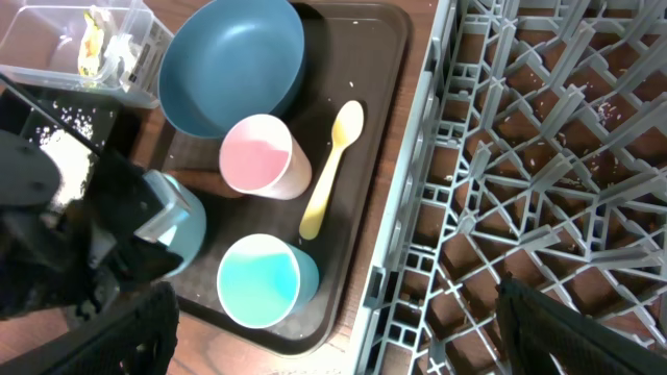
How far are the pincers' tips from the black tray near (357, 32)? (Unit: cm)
39.1 centimeters.
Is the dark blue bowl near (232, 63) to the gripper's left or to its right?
Left.
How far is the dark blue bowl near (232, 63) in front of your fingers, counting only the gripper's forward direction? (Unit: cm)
41.5 centimeters.
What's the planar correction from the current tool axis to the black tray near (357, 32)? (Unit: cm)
3.1 centimeters right; 7.0 centimeters up.
